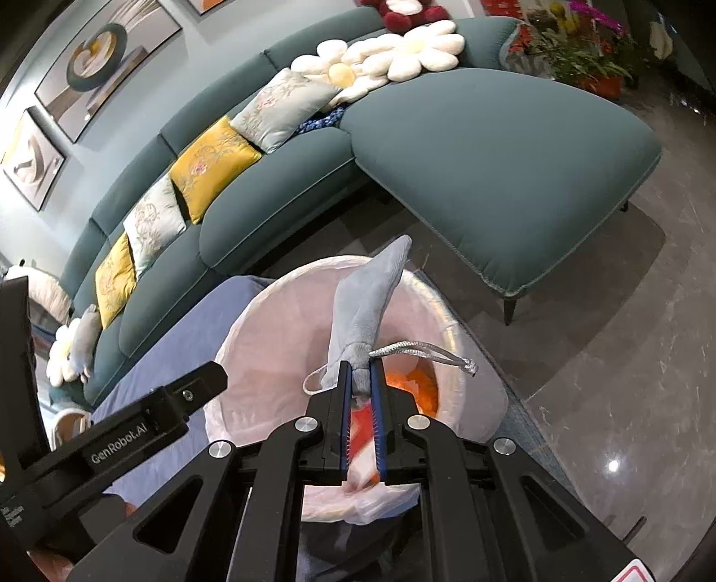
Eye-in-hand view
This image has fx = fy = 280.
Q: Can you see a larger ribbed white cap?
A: No.
